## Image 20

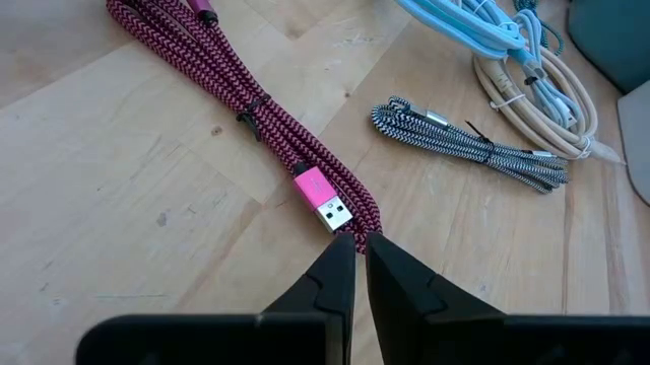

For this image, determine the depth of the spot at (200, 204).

134 mm.

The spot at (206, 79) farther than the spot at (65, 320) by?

54 mm.

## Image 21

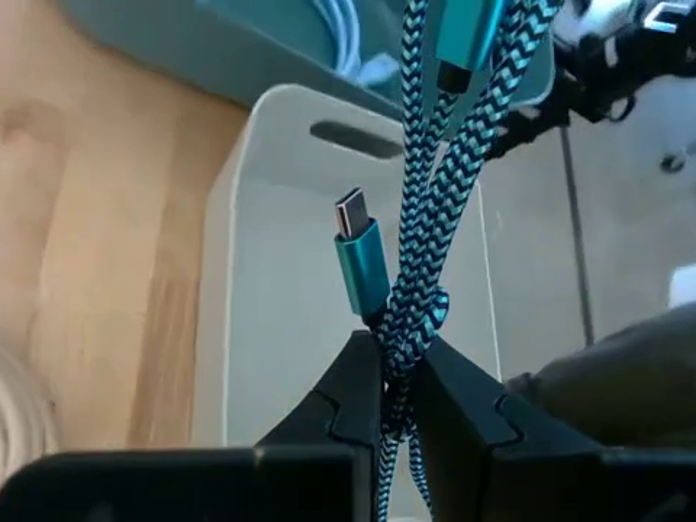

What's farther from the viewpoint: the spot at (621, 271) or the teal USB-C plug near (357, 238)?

The spot at (621, 271).

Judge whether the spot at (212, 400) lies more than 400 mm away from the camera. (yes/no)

No.

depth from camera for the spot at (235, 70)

246 mm.

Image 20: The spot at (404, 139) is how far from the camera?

195 mm.

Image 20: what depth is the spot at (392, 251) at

88 mm.

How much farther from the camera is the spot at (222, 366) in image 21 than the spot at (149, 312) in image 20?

78 mm.

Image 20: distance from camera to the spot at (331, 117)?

186 mm.

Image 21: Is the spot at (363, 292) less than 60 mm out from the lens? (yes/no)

No.

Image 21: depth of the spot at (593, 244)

2208 mm.

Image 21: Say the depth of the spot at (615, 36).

507 mm.

